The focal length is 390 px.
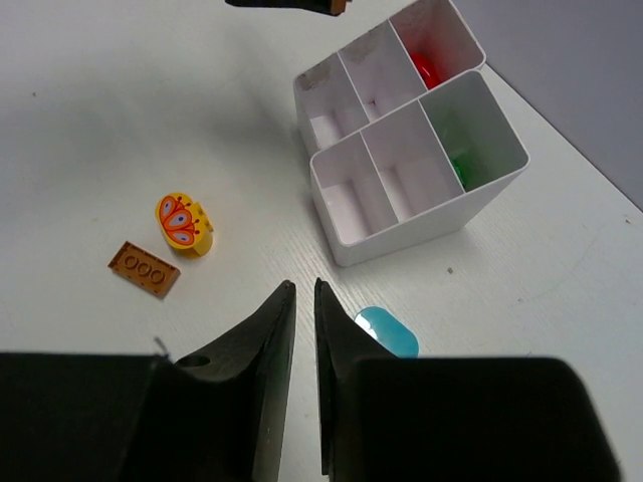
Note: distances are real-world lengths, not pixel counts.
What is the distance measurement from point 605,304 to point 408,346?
0.703 feet

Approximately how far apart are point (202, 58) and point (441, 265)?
15.22 inches

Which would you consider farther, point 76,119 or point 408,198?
point 76,119

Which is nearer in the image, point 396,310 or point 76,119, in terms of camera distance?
point 396,310

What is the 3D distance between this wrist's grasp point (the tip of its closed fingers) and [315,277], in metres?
0.247

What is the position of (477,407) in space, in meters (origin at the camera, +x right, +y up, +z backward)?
(0.013, -0.013, -0.032)

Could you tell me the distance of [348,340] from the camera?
9.0 centimetres

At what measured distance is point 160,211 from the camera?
1.266 feet

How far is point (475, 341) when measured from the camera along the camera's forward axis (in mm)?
375

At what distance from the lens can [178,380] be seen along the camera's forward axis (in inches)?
1.59

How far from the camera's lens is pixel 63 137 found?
453 mm

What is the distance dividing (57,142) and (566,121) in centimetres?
58.6

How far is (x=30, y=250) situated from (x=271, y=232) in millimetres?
251

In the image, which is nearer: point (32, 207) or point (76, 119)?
point (32, 207)

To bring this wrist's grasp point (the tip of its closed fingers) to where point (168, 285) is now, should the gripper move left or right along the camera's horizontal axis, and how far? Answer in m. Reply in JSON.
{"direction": "left", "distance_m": 0.144}

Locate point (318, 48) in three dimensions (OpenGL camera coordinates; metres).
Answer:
(-0.004, 0.254, -0.501)

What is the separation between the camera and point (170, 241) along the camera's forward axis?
37.5 centimetres

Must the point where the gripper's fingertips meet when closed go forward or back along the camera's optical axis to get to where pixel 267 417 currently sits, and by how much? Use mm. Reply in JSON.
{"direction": "back", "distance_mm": 65}

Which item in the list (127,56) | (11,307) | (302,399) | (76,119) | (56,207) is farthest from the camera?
(127,56)

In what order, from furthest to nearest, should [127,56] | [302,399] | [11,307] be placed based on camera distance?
1. [127,56]
2. [11,307]
3. [302,399]

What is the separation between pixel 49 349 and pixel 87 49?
37.6 centimetres

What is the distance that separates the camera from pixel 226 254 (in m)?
0.404

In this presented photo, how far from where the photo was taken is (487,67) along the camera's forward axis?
1.608 ft

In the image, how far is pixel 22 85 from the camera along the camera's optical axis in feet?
1.571

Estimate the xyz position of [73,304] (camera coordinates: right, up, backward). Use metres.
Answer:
(-0.245, -0.057, -0.385)

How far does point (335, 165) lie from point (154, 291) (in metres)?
0.214

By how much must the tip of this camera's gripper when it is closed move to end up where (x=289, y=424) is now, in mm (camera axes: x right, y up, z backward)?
(-21, -137, -190)
